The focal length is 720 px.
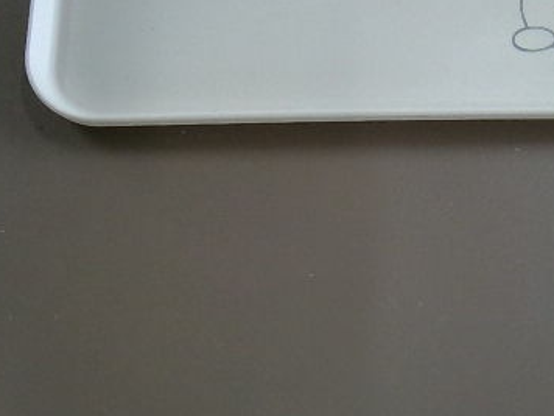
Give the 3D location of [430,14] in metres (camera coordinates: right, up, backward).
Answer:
(0.069, 0.087, -0.335)

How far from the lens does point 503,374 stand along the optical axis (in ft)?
0.94

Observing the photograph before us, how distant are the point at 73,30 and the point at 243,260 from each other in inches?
5.43

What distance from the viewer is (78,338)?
0.30 meters

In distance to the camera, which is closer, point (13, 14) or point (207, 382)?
point (207, 382)

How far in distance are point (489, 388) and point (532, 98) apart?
127 millimetres

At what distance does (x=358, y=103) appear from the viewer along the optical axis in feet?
1.06

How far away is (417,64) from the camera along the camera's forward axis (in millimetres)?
328

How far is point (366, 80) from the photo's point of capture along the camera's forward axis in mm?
326

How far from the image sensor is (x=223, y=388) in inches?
11.41

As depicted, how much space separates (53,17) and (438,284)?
0.700ft

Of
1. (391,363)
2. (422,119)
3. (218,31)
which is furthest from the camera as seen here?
(218,31)

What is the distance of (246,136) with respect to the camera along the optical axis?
323mm

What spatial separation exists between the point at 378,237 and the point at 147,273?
3.94 inches

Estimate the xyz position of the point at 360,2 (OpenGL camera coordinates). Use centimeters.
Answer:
(3.8, 9.4, -33.9)

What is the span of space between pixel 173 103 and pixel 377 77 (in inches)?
3.62

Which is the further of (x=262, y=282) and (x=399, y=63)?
(x=399, y=63)

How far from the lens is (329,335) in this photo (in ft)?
0.97

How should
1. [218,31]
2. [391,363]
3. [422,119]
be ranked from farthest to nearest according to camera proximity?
[218,31], [422,119], [391,363]

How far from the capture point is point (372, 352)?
292 millimetres

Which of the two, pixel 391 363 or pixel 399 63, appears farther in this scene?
pixel 399 63

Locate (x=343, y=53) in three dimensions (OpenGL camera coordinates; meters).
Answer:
(0.030, 0.069, -0.331)

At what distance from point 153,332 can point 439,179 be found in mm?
138
